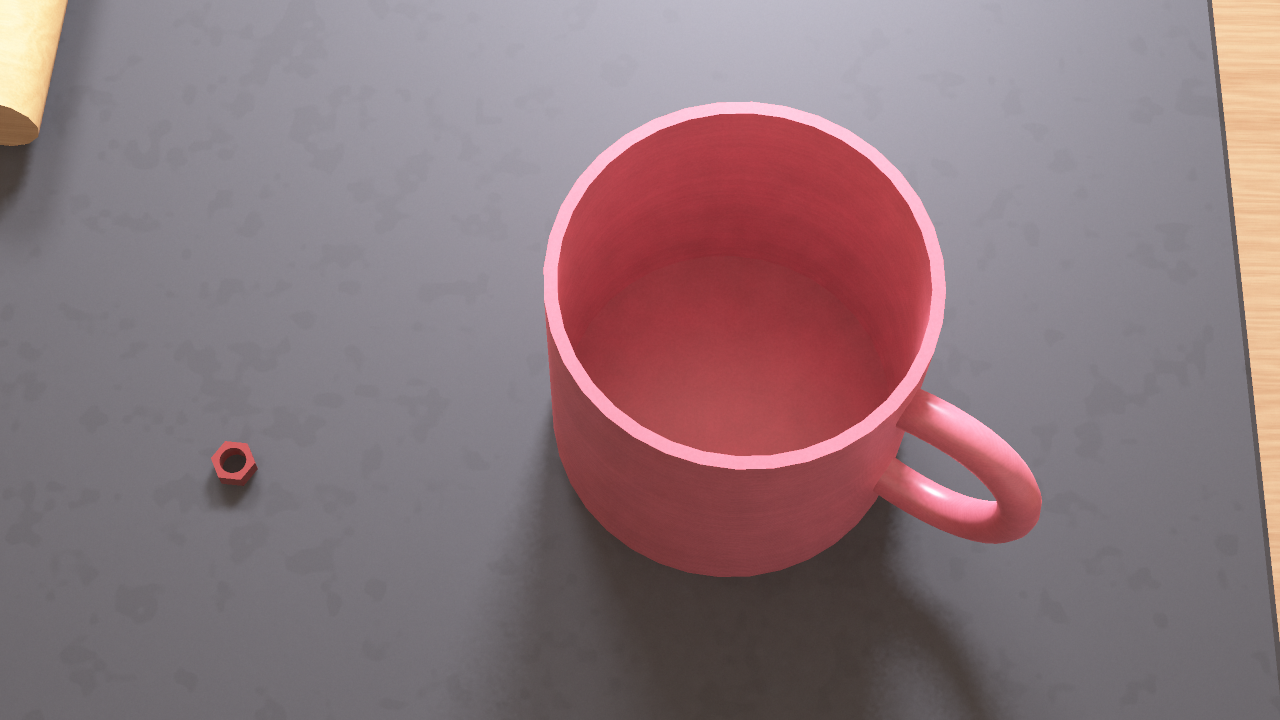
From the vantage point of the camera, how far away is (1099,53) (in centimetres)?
58.7

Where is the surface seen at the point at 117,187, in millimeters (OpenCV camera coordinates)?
(-138, -45, 568)

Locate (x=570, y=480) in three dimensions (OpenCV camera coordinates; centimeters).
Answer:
(-1.7, 3.0, 53.7)

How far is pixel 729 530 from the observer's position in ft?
1.624

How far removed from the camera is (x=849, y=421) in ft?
1.777

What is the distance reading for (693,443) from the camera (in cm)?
53.9

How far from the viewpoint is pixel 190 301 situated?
1.825ft

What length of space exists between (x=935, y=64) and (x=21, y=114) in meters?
0.242

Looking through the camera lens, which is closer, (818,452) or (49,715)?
(818,452)

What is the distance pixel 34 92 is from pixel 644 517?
0.198 meters

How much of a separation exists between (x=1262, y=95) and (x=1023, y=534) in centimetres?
97.3

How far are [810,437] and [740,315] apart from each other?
0.037 m

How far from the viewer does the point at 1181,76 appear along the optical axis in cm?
58.4

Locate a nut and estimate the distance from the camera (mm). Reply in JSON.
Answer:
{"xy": [228, 452], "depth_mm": 538}

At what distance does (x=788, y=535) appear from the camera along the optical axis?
50.4 centimetres

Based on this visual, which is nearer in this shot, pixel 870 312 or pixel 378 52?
pixel 870 312

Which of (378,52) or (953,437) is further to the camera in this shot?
(378,52)

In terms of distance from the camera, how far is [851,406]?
54.3cm
